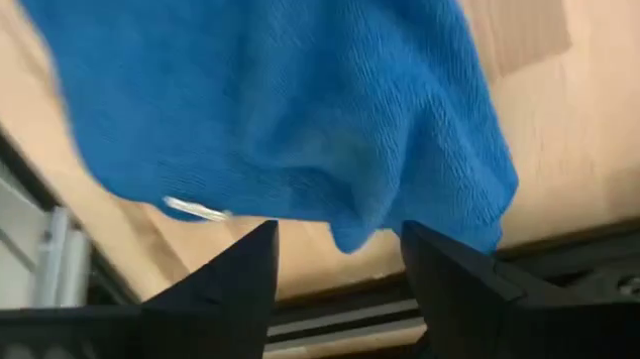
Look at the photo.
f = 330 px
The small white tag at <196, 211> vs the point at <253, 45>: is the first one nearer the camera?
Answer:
No.
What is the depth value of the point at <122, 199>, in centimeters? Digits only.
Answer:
18.9
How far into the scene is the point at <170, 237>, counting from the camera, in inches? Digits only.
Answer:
7.7
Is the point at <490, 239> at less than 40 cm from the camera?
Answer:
Yes.
